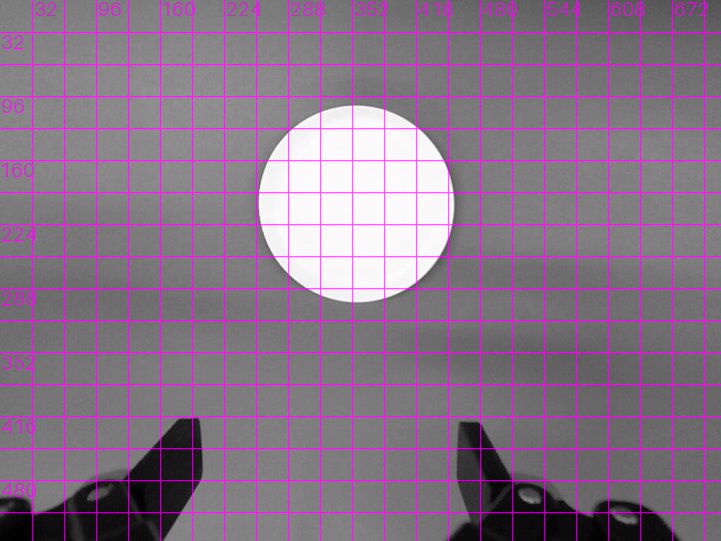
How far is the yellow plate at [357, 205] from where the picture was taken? I'd estimate 17.0 in.
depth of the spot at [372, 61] Looks like 16.0 in.
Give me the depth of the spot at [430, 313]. It's roughly 17.8 in from the lens.
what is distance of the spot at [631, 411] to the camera Approximately 18.0 in.
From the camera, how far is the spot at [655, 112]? Somewhere near 15.7 in.
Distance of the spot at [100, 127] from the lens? Looks like 17.1 in.
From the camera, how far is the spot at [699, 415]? The spot at [699, 415] sits about 17.8 in away.
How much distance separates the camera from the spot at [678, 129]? It's roughly 15.7 in from the lens.
